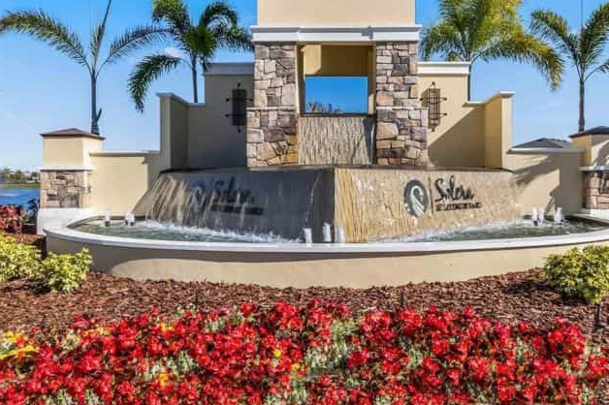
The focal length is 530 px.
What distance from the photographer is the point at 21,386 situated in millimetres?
4534

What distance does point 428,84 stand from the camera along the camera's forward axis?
606 inches

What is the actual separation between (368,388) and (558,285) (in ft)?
10.2

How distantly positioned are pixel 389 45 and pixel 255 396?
35.2ft

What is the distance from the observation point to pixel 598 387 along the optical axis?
4.68 metres

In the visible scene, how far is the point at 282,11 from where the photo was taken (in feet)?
44.0

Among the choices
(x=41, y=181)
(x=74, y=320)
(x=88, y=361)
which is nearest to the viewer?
(x=88, y=361)

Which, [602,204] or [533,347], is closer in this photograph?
[533,347]

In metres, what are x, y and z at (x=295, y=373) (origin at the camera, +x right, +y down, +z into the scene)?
(-0.08, 1.50, 4.83)

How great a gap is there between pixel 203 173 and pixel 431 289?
19.2 ft

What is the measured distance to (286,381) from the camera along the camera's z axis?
15.2ft

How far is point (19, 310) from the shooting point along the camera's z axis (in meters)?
6.47

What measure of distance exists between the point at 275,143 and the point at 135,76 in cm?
790

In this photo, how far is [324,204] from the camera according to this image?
8441 mm

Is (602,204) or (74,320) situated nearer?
(74,320)

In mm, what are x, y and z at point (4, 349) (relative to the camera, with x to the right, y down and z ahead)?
(-2952, 1429, 5316)

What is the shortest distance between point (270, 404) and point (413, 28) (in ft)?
36.1

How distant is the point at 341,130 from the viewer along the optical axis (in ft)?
44.5

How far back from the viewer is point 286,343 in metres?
5.10

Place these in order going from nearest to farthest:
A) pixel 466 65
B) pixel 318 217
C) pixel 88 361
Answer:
pixel 88 361 → pixel 318 217 → pixel 466 65

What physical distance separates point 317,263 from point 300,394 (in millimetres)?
2422

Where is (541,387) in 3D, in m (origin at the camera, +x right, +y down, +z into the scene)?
(1.93, 1.49, 4.49)
